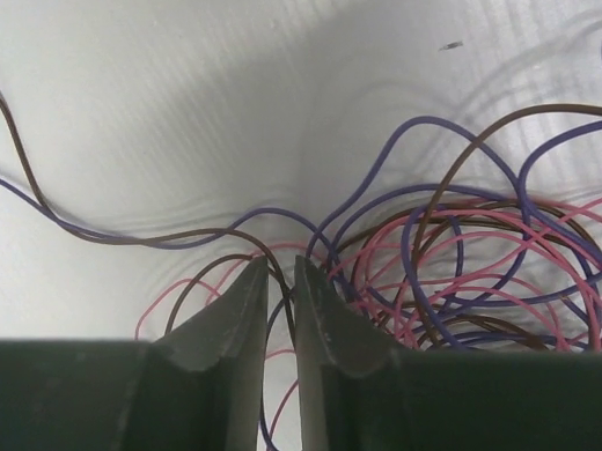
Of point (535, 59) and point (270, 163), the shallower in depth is point (535, 59).
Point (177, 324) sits 185 mm from the camera.
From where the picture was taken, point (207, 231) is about 160 mm away.
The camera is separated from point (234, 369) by 64 mm.
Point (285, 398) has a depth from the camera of 195 mm.
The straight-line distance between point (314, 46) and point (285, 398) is 143 mm.
